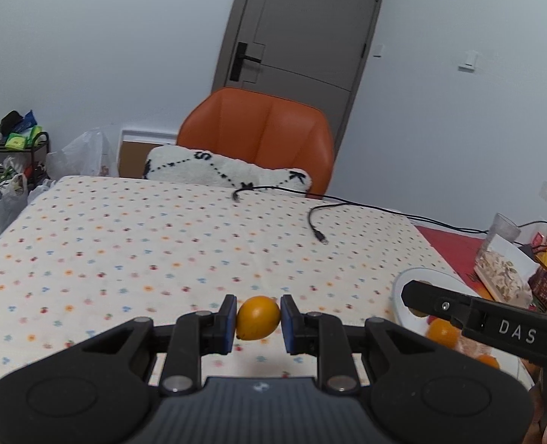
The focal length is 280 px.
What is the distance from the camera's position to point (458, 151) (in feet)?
3.050

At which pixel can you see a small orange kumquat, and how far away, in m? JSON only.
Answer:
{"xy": [258, 317], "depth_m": 0.130}

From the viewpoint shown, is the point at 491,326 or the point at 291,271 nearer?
the point at 491,326

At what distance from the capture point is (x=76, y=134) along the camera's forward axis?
4.377 ft

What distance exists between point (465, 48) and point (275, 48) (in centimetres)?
103.0

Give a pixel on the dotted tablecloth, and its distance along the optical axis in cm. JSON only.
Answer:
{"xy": [131, 254], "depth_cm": 27.9}

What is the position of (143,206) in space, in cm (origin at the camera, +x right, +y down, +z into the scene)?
(-18.5, -2.3, 37.0)

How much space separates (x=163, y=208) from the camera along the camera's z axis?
380mm

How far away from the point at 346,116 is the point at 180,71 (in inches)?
42.13

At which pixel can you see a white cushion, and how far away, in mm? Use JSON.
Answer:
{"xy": [226, 170], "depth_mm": 765}

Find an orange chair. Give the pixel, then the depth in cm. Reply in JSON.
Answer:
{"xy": [260, 134], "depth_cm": 86.3}

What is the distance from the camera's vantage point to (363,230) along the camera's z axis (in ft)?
1.599

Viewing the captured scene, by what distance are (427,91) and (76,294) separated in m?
1.441

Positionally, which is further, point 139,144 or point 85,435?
point 139,144

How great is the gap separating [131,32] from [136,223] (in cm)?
147.0

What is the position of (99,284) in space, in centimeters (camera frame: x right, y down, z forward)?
(-16.7, 5.9, 22.7)

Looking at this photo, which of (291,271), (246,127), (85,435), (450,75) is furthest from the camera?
(450,75)

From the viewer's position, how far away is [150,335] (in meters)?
0.085

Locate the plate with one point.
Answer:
(401, 285)

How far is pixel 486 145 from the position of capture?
2.617 ft

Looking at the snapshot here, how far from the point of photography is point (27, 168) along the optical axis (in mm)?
1136

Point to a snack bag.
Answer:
(505,270)

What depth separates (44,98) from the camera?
3.762 ft
